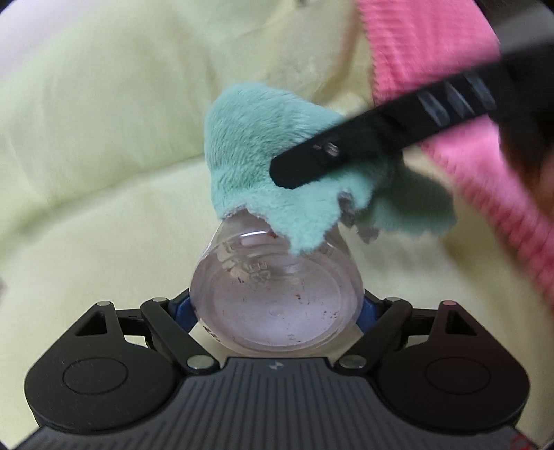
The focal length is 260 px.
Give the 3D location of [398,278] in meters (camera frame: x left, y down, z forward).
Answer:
(-0.170, 0.073, 0.329)

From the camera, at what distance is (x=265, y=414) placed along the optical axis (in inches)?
1.74

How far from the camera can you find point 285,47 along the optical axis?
32.5 centimetres

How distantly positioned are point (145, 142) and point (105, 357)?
1.229 ft

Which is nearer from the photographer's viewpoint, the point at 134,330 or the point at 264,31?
the point at 134,330

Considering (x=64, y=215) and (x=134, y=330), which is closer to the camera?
(x=134, y=330)

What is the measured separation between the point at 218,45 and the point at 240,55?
36 millimetres

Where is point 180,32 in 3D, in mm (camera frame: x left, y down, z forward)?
(137, -279, 275)

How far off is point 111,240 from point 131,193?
10.9 centimetres

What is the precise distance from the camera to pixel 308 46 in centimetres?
34.3

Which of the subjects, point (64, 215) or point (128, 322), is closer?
point (128, 322)

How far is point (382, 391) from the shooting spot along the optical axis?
0.048 meters

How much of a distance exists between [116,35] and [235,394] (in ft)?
1.560

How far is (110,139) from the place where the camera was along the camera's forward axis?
343 mm

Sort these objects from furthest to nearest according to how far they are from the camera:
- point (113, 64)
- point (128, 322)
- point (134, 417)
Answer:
point (113, 64), point (128, 322), point (134, 417)

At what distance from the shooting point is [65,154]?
13.66 inches

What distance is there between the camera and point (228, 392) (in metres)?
0.050

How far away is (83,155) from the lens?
35.2 centimetres

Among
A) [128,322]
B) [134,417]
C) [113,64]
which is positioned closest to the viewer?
[134,417]

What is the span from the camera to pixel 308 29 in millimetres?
324

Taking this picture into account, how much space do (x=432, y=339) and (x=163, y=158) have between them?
1.321 feet

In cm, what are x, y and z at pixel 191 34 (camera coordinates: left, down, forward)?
(12.1, -27.2, 27.8)
